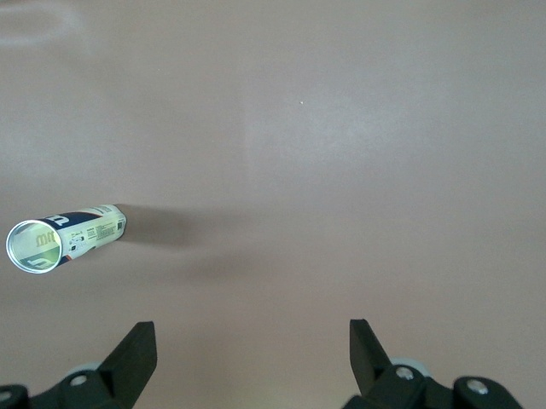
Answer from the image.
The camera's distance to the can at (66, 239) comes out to forty-six centimetres.
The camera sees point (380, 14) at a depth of fifty-nine centimetres.
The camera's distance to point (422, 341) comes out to sixty-seven centimetres.
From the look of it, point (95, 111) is sixty-two centimetres from the camera.
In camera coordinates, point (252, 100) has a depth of sixty-two centimetres.
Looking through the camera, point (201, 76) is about sixty-one centimetres away.
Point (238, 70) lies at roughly sixty-one centimetres from the camera.
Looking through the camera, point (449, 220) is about sixty-four centimetres away.
